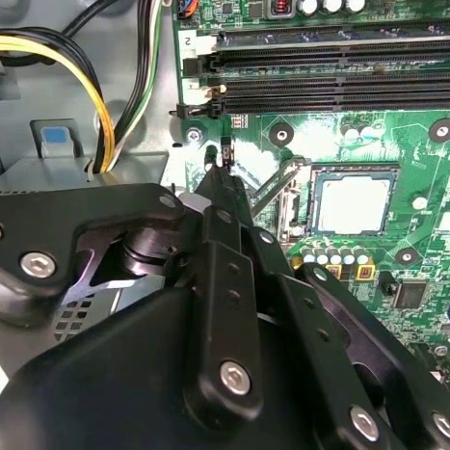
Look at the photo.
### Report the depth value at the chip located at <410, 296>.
23.1 centimetres

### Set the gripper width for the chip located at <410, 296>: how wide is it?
1.6 centimetres

